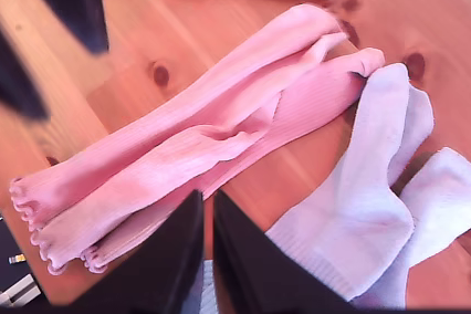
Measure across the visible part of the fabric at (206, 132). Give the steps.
Actual size ≈ 21.8 cm
Opposite edges: (32, 241), (323, 60)
Apparent size = √((323 - 32)² + (241 - 60)²) = 343 px
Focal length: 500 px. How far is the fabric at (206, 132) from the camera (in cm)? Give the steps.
Depth = focal length · actual size / apparent size = 500 · 21.8 / 343 = 31.8 cm
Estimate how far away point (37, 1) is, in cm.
39.7
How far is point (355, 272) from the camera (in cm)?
26.9
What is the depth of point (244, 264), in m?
0.091
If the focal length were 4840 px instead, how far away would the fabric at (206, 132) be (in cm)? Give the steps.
Depth = focal length · actual size / apparent size = 4840 · 21.8 / 343 = 307.6 cm
